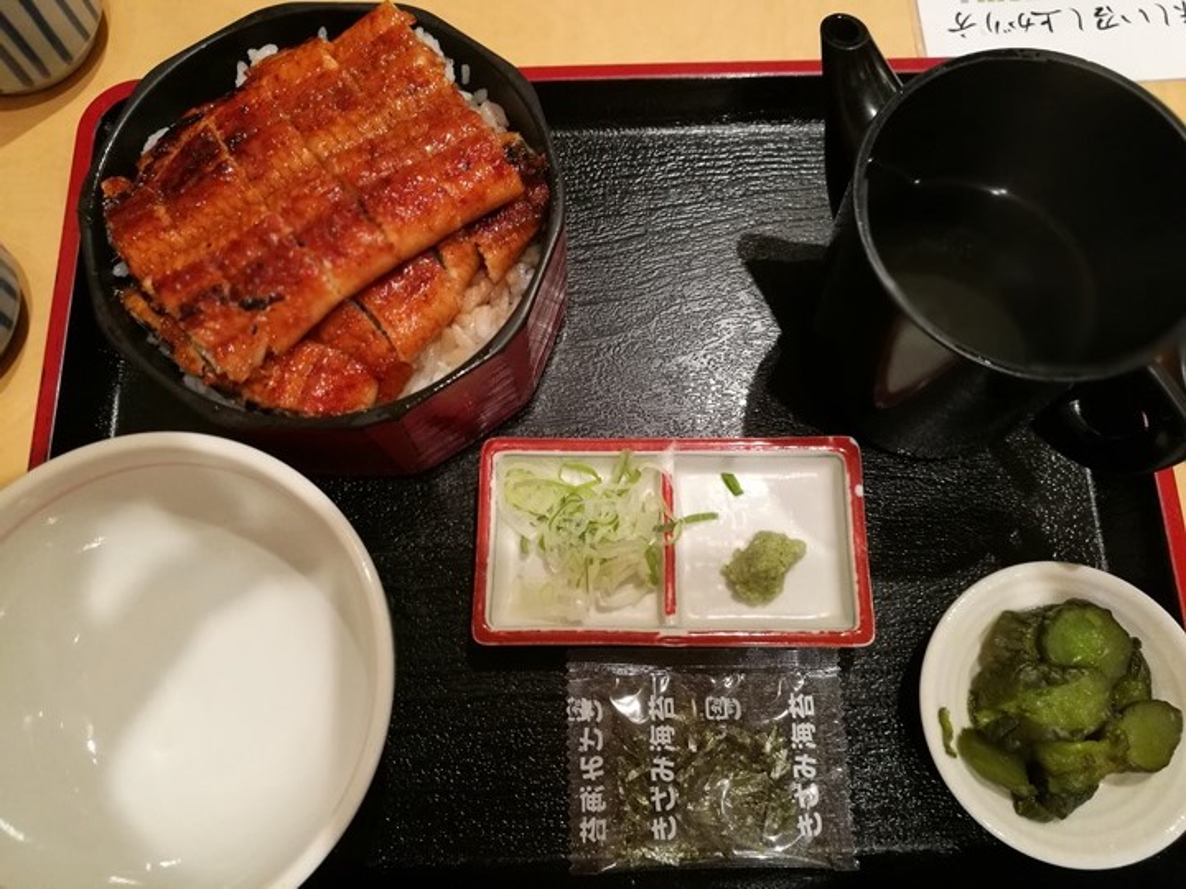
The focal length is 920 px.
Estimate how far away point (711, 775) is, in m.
0.30
